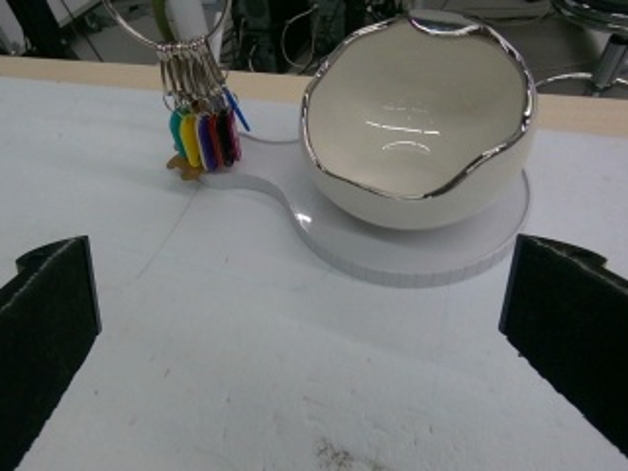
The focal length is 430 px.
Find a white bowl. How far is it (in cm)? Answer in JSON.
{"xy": [418, 126], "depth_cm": 29.6}
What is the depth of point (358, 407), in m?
0.229
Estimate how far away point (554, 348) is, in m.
0.079
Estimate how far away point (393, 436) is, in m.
0.217
